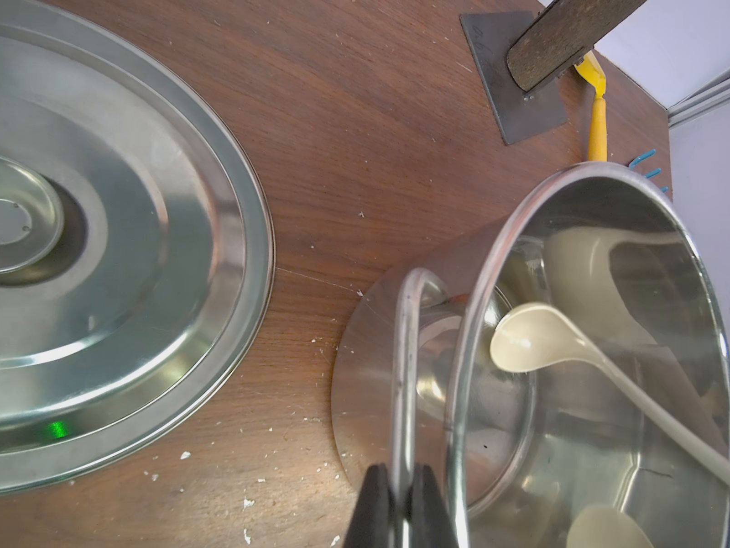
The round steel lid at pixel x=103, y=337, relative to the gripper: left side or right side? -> Left
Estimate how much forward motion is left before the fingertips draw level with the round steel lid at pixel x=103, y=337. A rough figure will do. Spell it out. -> Ninety-two millimetres
